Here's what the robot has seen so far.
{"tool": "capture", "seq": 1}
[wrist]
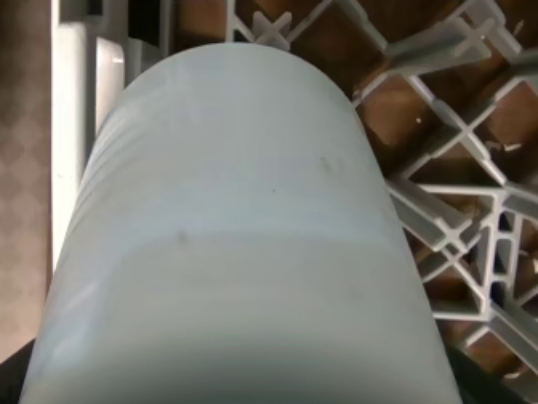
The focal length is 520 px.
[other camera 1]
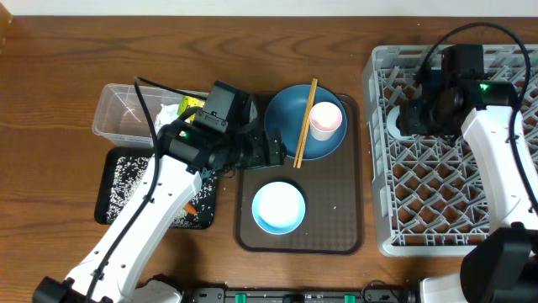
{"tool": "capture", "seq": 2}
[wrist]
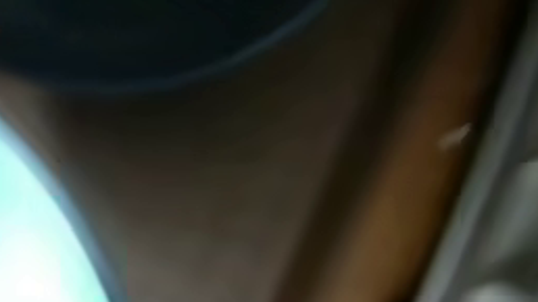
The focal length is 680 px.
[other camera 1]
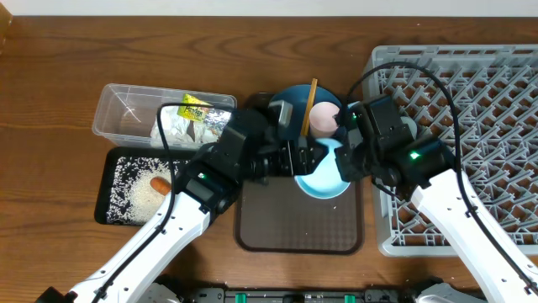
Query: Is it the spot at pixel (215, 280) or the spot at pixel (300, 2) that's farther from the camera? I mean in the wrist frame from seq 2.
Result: The spot at pixel (215, 280).
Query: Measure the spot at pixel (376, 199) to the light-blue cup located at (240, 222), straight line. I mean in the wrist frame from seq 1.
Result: 2.9 centimeters.
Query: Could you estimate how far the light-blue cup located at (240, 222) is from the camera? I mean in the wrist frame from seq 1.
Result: 7.2 centimeters.
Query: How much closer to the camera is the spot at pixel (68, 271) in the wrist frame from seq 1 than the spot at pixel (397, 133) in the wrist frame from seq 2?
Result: 18.9 centimeters.
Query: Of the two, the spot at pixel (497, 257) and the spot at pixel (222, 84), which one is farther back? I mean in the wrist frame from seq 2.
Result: The spot at pixel (222, 84).
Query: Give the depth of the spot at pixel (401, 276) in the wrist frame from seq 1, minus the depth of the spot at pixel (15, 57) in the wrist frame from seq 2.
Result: -13.0 centimeters.
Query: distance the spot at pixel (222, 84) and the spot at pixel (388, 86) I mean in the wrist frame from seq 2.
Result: 6.1 centimeters.
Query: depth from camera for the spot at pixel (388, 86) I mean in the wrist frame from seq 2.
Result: 26.5 centimeters.
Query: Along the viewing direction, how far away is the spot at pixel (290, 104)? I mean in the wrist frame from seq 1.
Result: 9.8 centimeters.
